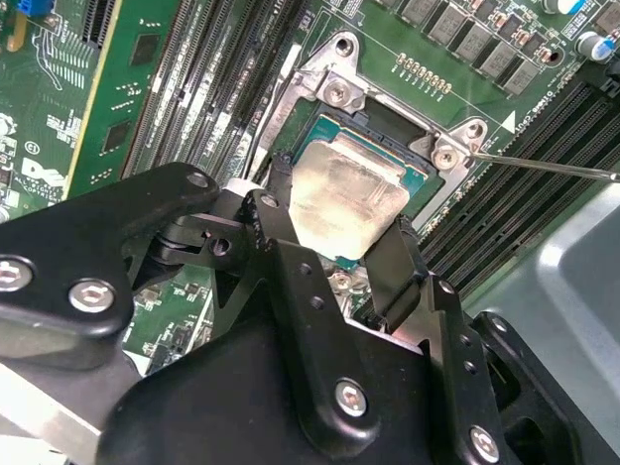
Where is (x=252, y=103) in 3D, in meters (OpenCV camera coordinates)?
(-0.020, -0.044, 0.134)

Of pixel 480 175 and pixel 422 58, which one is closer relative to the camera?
pixel 422 58

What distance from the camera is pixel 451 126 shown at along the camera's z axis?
0.461 feet

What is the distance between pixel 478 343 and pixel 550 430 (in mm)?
23

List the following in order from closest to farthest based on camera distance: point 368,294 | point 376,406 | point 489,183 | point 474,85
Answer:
point 376,406
point 474,85
point 489,183
point 368,294

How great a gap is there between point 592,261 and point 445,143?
0.08 m

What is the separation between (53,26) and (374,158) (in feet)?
0.37

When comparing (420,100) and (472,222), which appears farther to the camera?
(472,222)

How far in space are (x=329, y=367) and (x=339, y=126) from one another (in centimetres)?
9.2

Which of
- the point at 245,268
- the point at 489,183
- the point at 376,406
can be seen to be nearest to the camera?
the point at 376,406

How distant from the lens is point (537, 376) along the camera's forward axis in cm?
9.7

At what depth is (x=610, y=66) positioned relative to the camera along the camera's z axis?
0.12 meters

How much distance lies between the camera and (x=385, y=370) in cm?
8.2

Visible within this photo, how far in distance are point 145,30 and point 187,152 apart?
47 mm

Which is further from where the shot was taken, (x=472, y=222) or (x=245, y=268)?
(x=472, y=222)

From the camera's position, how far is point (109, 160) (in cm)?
13.0

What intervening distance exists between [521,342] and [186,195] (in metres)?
0.10

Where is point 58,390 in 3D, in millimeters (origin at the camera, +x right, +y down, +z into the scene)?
(-35, 22, 55)

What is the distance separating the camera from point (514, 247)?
0.17 metres

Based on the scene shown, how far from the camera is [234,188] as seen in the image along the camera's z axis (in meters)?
0.12

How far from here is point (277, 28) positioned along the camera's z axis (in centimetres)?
12.1

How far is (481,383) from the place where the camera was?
0.08 metres

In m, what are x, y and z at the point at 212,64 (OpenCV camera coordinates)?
(-0.031, -0.054, 0.127)
